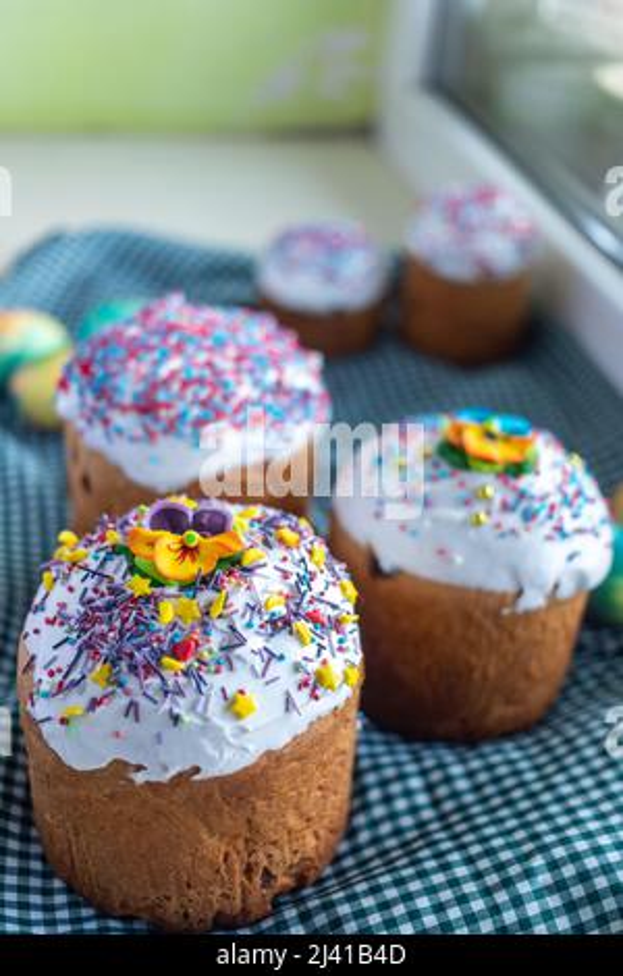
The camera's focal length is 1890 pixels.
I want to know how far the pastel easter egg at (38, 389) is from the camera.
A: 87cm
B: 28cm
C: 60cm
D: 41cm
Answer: A
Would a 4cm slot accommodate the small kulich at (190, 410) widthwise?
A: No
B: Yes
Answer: A
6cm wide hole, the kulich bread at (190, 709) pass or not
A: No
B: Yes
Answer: A
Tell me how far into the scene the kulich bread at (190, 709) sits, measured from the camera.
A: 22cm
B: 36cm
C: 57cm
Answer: C
